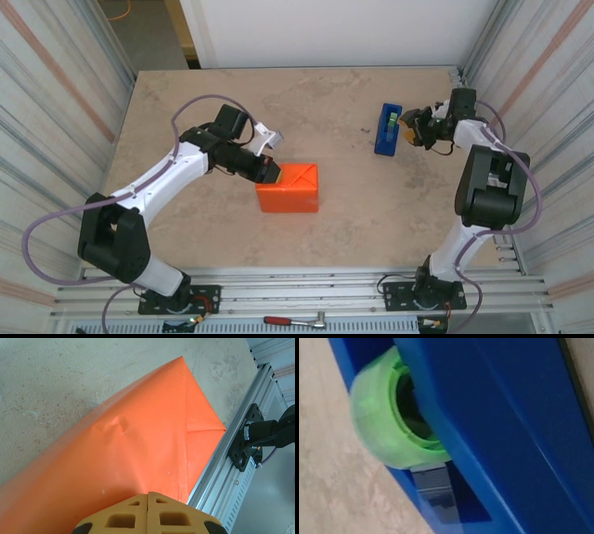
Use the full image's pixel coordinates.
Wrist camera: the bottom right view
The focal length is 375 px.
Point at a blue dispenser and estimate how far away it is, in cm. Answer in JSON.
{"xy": [508, 414], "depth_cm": 12.0}
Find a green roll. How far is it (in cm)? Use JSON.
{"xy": [389, 408], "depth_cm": 11.4}
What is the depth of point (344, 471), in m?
0.336
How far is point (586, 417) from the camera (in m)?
0.139
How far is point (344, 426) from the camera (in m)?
0.311
